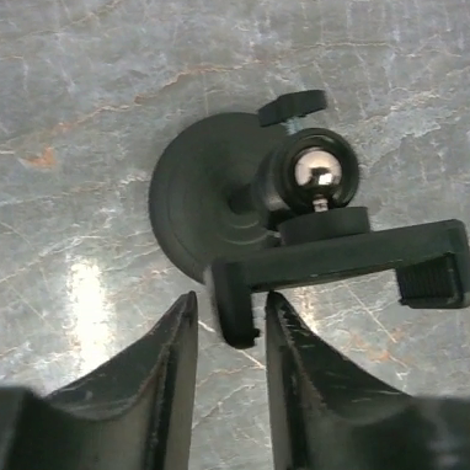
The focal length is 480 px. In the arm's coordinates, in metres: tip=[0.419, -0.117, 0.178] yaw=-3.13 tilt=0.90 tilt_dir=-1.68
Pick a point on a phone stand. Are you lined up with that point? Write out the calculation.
Phone stand: pixel (207, 206)
Going straight down, the gripper lands at: (231, 304)
Error right in the image ~ 0.004 m
Error up in the image ~ 0.043 m
Image right, in the arm's axes = (cos(yaw), sin(yaw)) = (cos(-3.13), sin(-3.13)) = (-1.000, -0.012)
Image up, in the arm's axes = (-sin(yaw), cos(yaw)) = (0.012, -1.000)
Move = error right * image right + error up * image up = 0.004 * (-1.000, -0.012) + 0.043 * (0.012, -1.000) = (-0.003, -0.043) m
Target = tip + move = (0.419, -0.117) + (-0.003, -0.043) = (0.416, -0.160) m
Distance to move = sqrt((-0.003)**2 + (-0.043)**2) = 0.043 m
Lined up (within 0.02 m)? 0.043 >= 0.02, so no
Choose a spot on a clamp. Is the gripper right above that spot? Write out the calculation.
Clamp: pixel (353, 256)
Going straight down, the gripper lands at: (231, 304)
Error right in the image ~ 0.029 m
Error up in the image ~ 0.015 m
Image right, in the arm's axes = (cos(yaw), sin(yaw)) = (cos(-3.13), sin(-3.13)) = (-1.000, -0.012)
Image up, in the arm's axes = (-sin(yaw), cos(yaw)) = (0.012, -1.000)
Move = error right * image right + error up * image up = 0.029 * (-1.000, -0.012) + 0.015 * (0.012, -1.000) = (-0.029, -0.015) m
Target = tip + move = (0.419, -0.117) + (-0.029, -0.015) = (0.390, -0.132) m
Distance to move = sqrt((-0.029)**2 + (-0.015)**2) = 0.033 m
Lined up (within 0.02 m)? 0.033 >= 0.02, so no
